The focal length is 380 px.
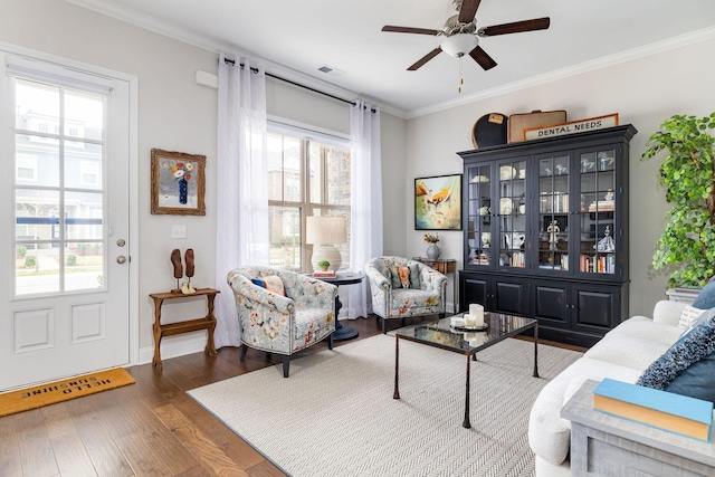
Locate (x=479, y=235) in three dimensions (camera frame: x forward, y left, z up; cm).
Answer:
(467, -150, 4)

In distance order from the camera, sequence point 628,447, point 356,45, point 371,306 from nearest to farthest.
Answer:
point 628,447, point 356,45, point 371,306

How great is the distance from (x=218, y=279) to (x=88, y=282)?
1019 mm

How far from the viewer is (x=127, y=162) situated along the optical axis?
125 inches

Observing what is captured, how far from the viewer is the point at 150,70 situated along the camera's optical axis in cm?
330

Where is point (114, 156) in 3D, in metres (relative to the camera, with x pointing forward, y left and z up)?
(3.13, 1.99, 0.67)

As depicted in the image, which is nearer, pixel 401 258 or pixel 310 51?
pixel 310 51

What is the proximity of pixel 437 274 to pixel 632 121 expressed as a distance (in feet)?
8.30

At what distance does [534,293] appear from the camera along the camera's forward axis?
13.6 ft

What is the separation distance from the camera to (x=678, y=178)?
317 cm

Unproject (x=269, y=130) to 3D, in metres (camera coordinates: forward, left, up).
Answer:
(4.18, 0.96, 1.19)

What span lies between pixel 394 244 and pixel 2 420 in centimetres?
443

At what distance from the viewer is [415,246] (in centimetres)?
575

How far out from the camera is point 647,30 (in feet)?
11.3

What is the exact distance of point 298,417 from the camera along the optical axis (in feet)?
7.81

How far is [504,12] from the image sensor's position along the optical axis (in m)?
3.11

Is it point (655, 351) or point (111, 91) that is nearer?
point (655, 351)

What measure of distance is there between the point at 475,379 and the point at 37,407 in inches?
119

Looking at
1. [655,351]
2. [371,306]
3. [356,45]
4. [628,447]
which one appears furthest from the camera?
[371,306]

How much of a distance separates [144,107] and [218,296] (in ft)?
5.88

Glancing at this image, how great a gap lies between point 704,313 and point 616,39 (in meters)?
2.93

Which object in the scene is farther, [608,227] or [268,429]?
[608,227]

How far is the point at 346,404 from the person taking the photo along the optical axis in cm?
254
